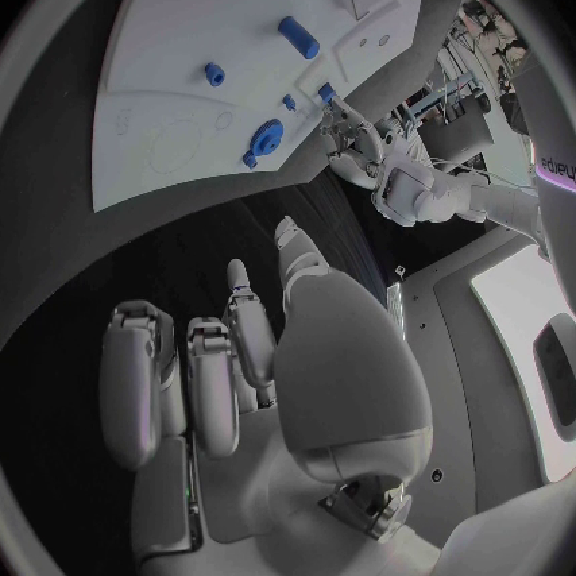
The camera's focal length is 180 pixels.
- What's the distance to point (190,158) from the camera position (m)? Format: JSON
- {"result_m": 0.187}
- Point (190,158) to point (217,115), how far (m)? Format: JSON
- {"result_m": 0.056}
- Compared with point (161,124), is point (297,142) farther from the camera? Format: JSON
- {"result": true}
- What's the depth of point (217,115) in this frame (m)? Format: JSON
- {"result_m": 0.161}
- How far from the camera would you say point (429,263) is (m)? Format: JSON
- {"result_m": 2.672}
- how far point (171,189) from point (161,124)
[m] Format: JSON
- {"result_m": 0.100}
